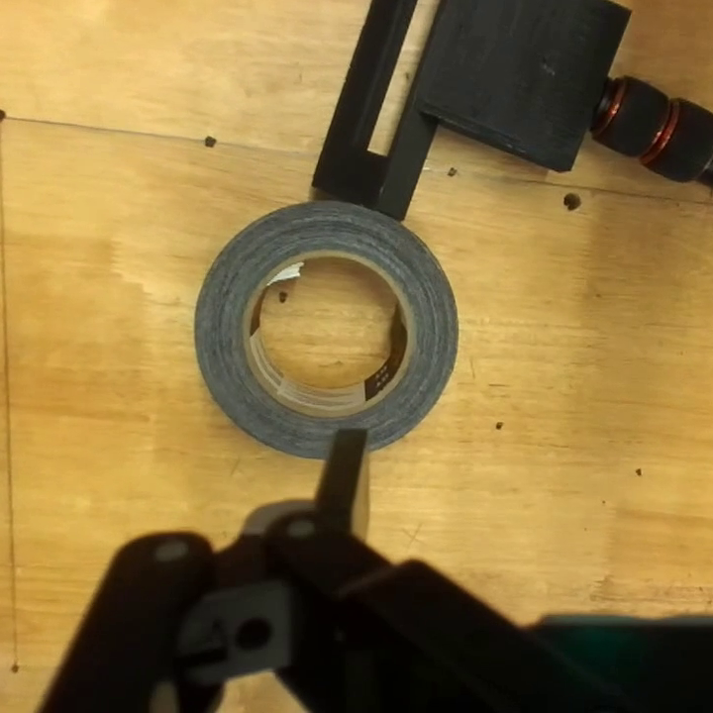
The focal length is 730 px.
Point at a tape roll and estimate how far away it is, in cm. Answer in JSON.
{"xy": [287, 412], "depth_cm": 35.8}
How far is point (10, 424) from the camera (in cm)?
39.1
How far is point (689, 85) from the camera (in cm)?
39.8
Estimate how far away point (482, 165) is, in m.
0.39
